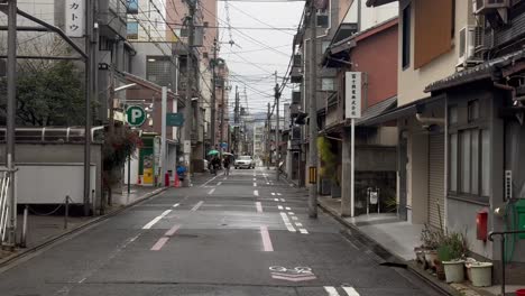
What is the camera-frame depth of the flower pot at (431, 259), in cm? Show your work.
Edges: (431, 249), (431, 267)
Physical span across the view ≈ 30.7 cm
Span in the image = 267 - 249 = 18 px
Focal length ≈ 680 px
Depth = focal length * physical span / span in the image = 680 * 30.7 / 18 = 1159.8 cm
